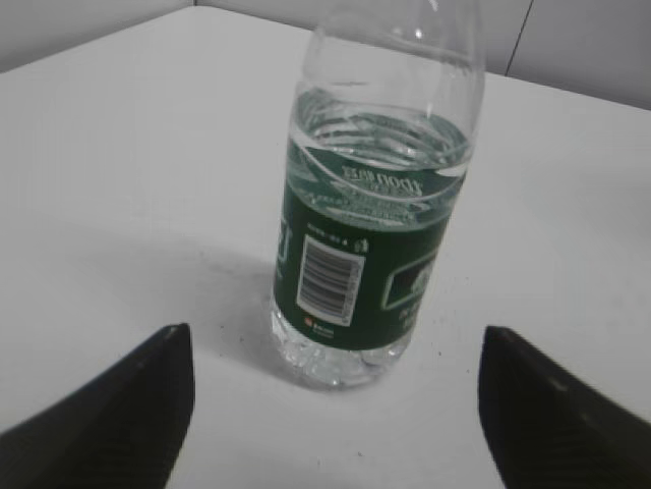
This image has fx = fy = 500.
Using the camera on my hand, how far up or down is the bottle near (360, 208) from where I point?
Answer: Up by 0.024 m
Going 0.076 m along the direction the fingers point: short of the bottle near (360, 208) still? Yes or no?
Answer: No
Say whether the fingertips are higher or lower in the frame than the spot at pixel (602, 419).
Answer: Higher
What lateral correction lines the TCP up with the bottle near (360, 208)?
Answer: Right by 0.008 m
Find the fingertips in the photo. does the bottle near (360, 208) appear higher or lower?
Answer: Higher
